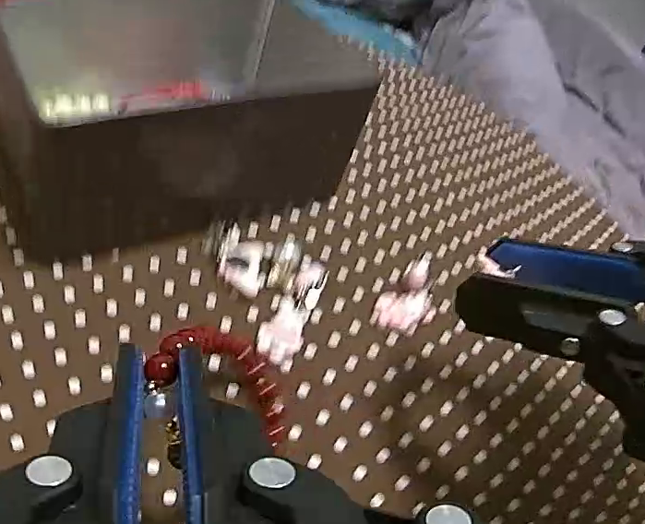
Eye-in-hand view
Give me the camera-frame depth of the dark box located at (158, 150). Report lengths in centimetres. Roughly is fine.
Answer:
18 centimetres
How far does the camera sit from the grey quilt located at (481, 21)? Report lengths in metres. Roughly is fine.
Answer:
0.94 metres
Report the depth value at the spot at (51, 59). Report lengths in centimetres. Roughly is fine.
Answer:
22 centimetres
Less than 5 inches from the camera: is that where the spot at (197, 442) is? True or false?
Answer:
true
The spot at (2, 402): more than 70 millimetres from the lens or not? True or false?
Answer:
true
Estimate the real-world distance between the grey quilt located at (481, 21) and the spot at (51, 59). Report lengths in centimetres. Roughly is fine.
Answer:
90 centimetres
